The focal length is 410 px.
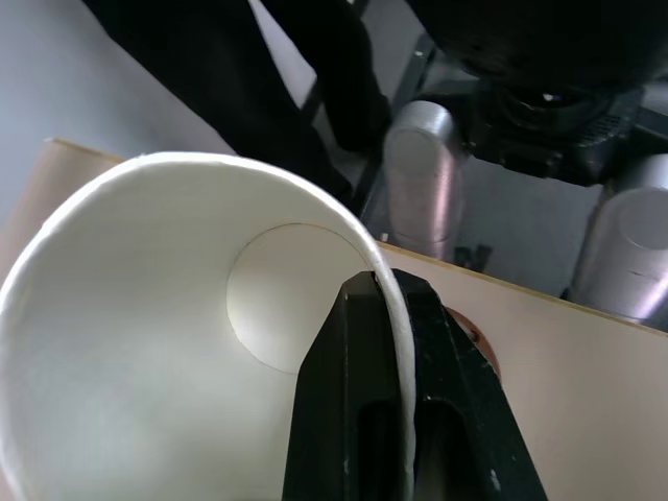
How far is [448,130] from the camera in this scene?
364mm

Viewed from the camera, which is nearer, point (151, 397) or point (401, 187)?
point (151, 397)

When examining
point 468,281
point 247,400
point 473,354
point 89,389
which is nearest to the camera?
point 473,354

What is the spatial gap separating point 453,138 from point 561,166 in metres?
0.092

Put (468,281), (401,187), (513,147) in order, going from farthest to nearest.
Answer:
(401,187)
(513,147)
(468,281)

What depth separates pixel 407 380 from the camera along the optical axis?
0.200ft

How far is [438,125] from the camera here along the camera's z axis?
1.183 ft

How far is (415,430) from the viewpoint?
0.060 m

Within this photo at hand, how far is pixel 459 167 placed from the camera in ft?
1.314

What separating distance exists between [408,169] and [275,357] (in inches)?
12.20

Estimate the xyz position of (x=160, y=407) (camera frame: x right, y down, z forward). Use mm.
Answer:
(-45, 41, 107)

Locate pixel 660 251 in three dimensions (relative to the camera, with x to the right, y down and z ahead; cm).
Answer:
(27.1, -0.1, 33.8)

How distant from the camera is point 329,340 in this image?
0.220ft

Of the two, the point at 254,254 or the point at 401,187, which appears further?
the point at 401,187

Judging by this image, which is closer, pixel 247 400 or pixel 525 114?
pixel 247 400

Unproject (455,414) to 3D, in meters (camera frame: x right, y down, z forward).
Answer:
(0.017, 0.023, 0.058)

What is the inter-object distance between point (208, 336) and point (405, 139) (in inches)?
11.82

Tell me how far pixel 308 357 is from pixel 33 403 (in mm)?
52

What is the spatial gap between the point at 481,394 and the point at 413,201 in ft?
1.305

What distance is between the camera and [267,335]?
0.442 feet

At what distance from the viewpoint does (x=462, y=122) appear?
1.202 feet

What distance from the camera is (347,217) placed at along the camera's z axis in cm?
7.6

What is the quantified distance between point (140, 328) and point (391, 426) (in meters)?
0.076
